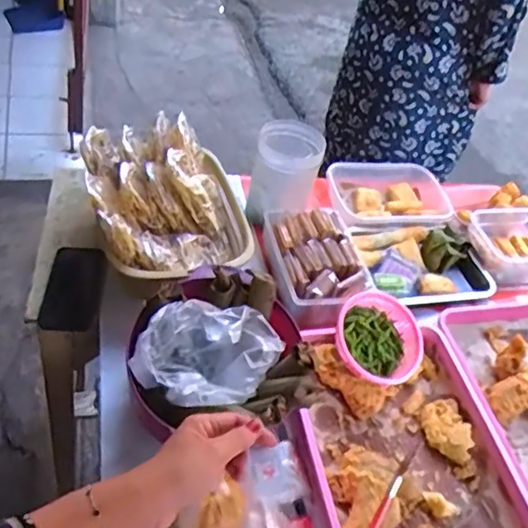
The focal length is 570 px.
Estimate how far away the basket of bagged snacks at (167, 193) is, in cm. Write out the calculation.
Edge pixels: (92, 126), (147, 297)
Real size ≈ 30.7 cm
Size in pixels = √((147 − 92)² + (297 − 126)²) = 180 px
Depth = focal length × real size / size in pixels = 570 × 30.7 / 180 = 97.2 cm
